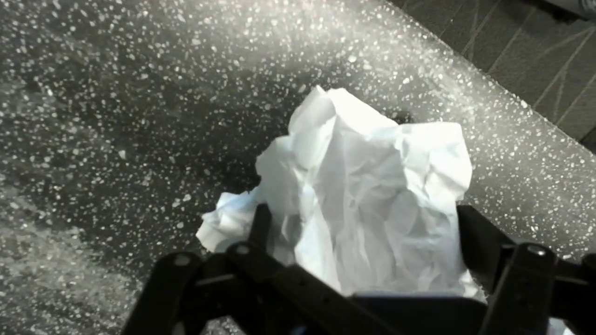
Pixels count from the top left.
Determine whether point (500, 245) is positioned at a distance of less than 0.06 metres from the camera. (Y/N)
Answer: N
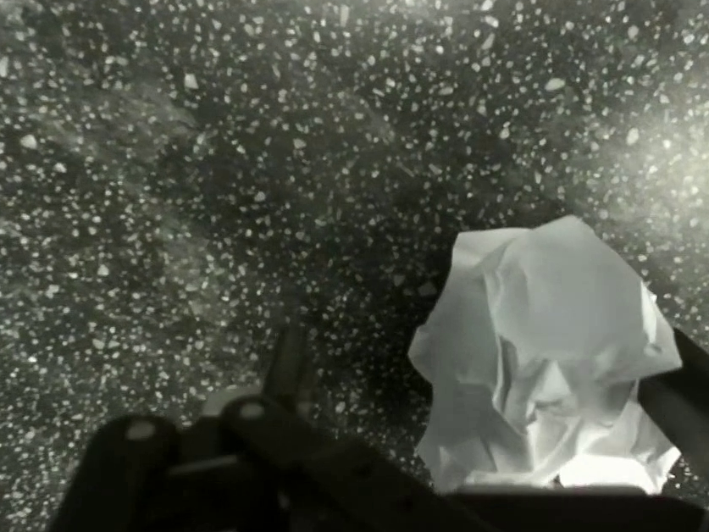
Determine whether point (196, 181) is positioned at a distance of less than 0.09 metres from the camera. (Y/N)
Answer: N
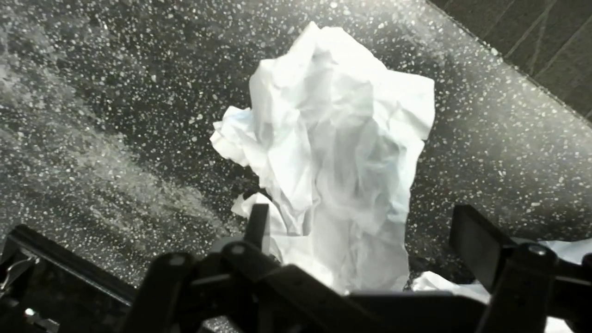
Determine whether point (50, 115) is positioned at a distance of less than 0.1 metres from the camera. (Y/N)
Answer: N
